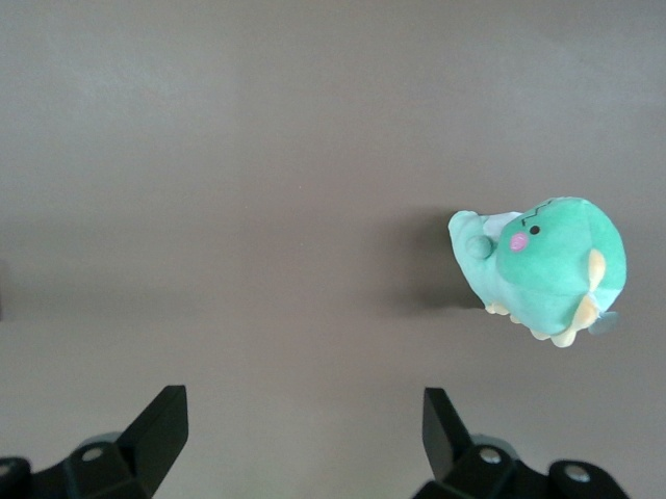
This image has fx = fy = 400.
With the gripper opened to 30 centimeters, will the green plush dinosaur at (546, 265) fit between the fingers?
Yes.
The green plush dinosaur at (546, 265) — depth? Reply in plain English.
The camera sees the green plush dinosaur at (546, 265) at a depth of 33.0 centimeters.
